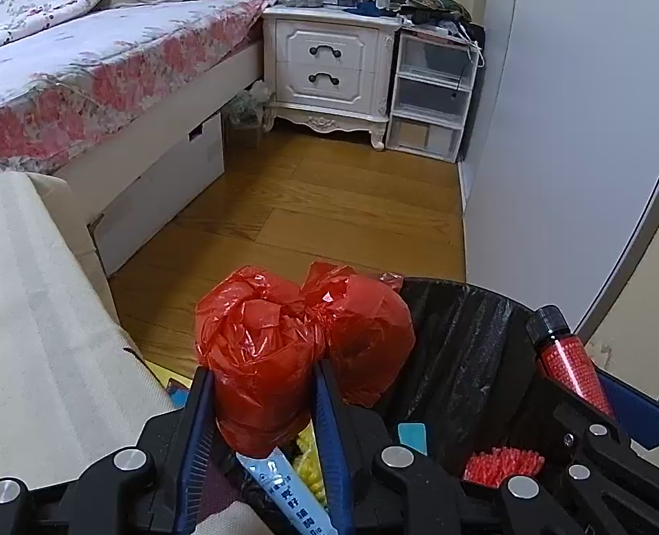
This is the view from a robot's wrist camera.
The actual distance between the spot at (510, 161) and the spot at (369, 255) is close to 48.7 cm.
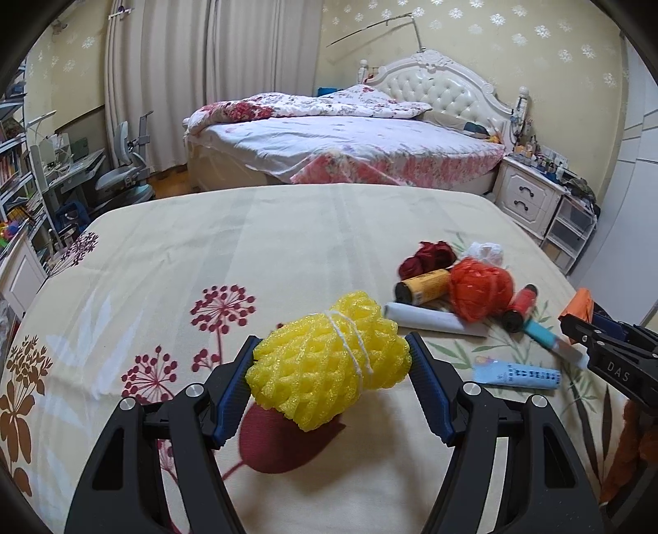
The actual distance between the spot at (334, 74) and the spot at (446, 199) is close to 326.6 cm.
